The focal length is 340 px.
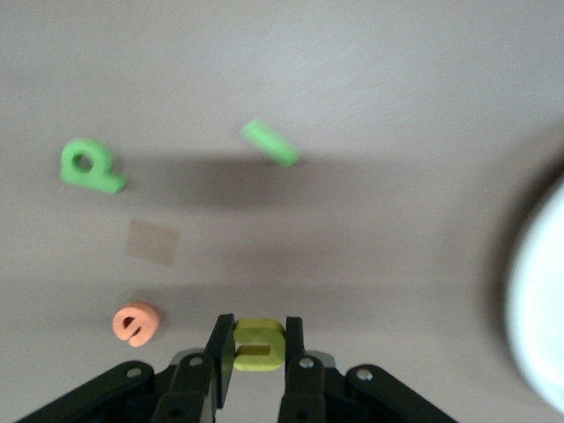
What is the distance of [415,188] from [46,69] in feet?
0.698

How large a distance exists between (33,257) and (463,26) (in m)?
0.278

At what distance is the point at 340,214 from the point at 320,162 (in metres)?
0.033

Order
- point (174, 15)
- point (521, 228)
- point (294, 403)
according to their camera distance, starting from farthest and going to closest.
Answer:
point (521, 228) → point (174, 15) → point (294, 403)

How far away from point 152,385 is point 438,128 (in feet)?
0.597

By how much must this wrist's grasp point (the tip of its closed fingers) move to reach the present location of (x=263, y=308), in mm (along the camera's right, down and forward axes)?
(-2, 0, 50)

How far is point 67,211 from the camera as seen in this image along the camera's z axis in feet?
0.654

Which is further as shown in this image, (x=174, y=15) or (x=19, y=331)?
(x=19, y=331)

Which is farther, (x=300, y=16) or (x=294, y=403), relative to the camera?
(x=300, y=16)

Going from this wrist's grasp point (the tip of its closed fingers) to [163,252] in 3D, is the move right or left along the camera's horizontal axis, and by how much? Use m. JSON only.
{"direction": "left", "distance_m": 0.062}

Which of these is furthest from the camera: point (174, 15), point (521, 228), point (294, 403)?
point (521, 228)

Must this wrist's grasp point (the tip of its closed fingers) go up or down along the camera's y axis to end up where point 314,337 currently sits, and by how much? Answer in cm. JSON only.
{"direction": "down", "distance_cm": 2.1}

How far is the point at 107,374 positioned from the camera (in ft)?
0.361

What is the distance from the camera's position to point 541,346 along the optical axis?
0.204 m

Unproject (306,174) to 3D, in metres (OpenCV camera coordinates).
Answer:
(0.012, -0.022, 0.194)

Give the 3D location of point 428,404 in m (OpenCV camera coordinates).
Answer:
(0.041, 0.055, 0.096)

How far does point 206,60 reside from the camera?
18.0cm

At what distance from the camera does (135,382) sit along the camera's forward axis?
105mm

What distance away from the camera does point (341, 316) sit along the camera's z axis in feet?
0.706

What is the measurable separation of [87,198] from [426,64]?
203 mm

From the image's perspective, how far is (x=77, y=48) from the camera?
0.178m

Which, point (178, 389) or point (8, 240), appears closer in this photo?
point (178, 389)

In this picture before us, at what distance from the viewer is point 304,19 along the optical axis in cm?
17.5

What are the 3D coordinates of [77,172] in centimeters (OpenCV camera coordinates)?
(-11.3, -2.2, 18.6)

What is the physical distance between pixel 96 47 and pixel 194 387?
17.4cm

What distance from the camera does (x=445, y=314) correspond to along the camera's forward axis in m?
0.213

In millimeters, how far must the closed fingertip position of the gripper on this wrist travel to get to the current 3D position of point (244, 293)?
51
